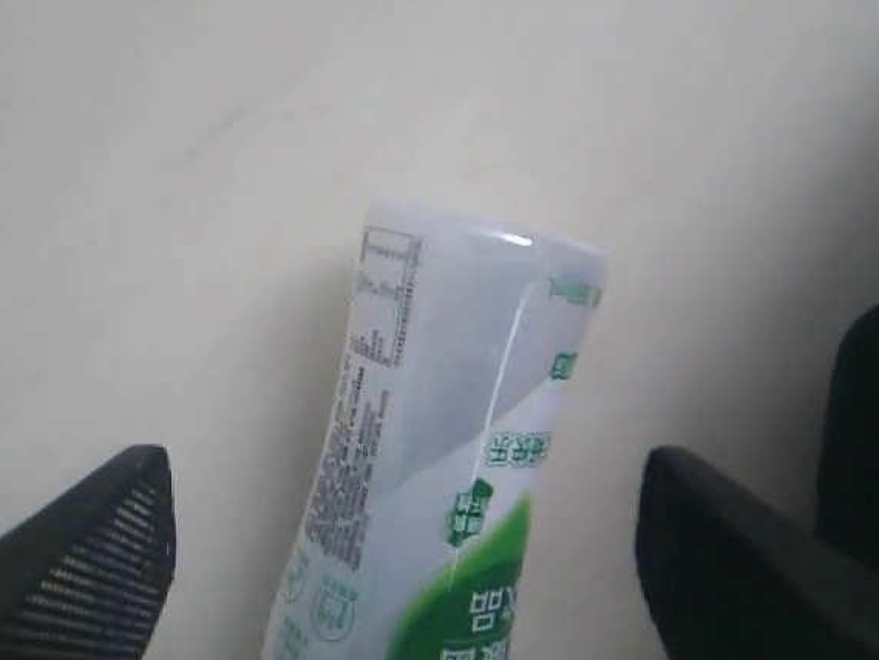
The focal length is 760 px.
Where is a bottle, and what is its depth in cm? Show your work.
Position in the image: (437, 415)
Endpoints: (323, 443), (530, 493)
Apparent size = sqrt((530 - 323)^2 + (493 - 443)^2) = 213 px
Actual size ≈ 5.3 cm
Depth = focal length * actual size / apparent size = 760 * 5.3 / 213 = 18.9 cm
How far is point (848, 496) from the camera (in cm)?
20.2
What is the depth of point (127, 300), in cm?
25.6
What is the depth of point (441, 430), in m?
0.172
